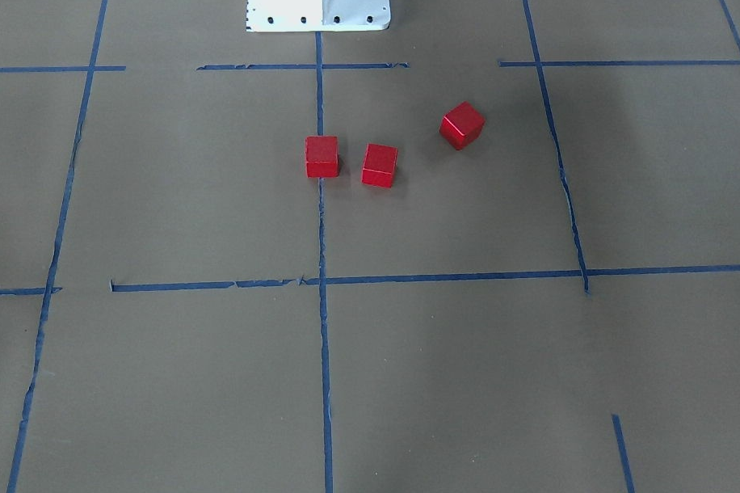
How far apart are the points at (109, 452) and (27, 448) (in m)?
0.106
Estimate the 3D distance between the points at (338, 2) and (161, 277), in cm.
59.0
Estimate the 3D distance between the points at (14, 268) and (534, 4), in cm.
100.6
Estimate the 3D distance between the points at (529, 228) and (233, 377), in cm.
50.2
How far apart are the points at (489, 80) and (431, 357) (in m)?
0.508
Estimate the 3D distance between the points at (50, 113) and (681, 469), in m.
1.092
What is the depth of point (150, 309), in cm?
80.8
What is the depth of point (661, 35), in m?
1.064
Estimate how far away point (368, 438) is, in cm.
74.8
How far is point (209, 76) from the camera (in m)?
0.974
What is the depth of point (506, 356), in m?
0.800
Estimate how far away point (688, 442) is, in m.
0.760
